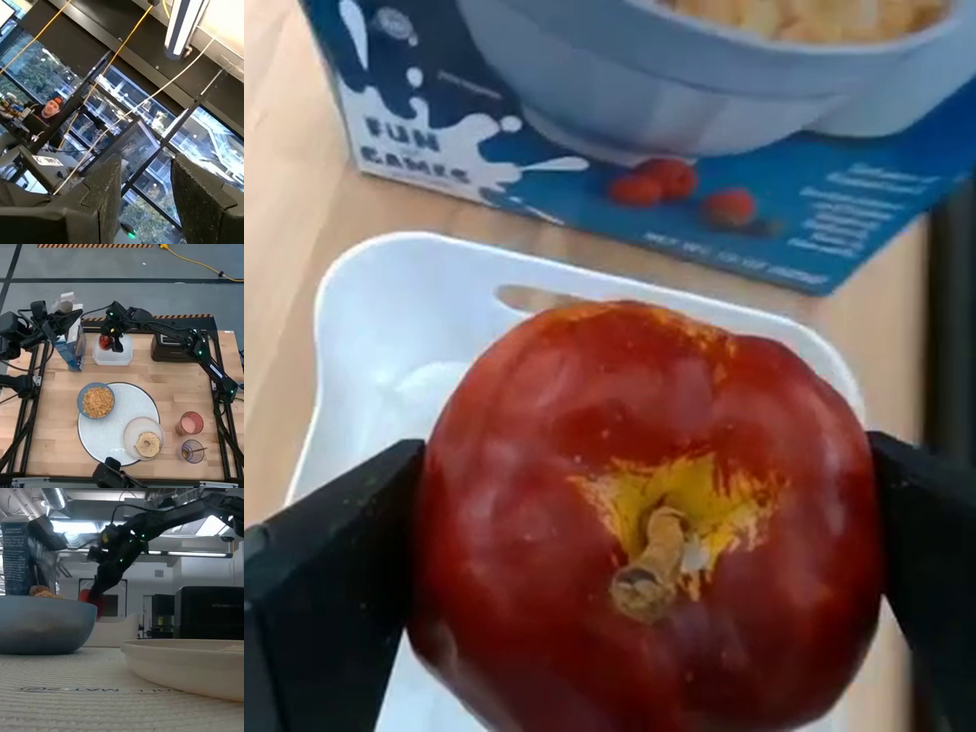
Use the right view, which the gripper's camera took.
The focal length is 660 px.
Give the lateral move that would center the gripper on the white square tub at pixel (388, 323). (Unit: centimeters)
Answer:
6.4 centimeters left
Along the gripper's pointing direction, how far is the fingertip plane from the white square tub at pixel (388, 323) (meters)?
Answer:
0.090 meters
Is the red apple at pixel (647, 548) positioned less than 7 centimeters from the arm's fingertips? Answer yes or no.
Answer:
Yes
